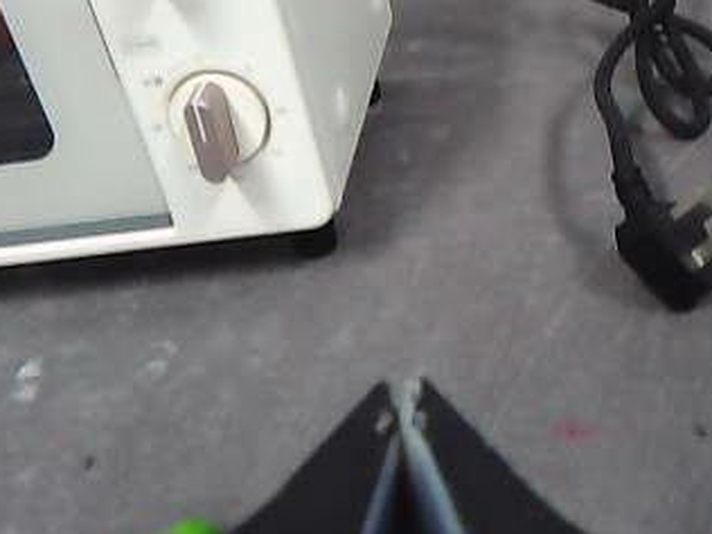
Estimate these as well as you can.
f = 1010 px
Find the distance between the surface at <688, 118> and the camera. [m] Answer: 0.445
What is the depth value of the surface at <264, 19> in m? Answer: 0.340
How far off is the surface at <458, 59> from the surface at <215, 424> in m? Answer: 0.290
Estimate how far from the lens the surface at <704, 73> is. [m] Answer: 0.473
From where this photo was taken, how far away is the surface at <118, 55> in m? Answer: 0.354
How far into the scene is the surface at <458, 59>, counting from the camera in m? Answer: 0.559
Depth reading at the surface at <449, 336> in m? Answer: 0.358
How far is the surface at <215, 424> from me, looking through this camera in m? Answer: 0.348
